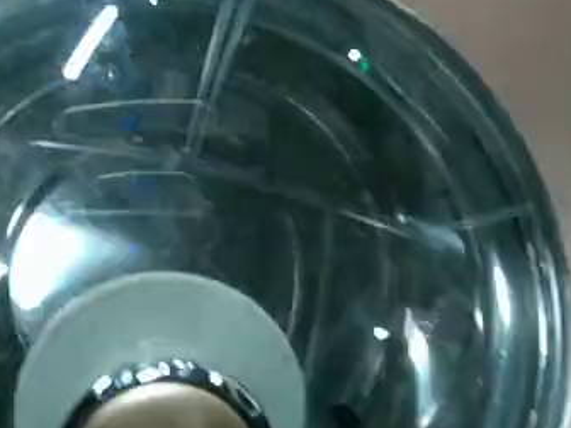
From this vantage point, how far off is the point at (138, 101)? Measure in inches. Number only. 8.2
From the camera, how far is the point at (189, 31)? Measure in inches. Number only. 7.8
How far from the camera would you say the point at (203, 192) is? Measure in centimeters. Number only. 23.2
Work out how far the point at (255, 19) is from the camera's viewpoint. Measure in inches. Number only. 7.8
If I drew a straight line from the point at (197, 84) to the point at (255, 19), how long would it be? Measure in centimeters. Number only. 2.8
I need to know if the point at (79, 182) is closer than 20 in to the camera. Yes.
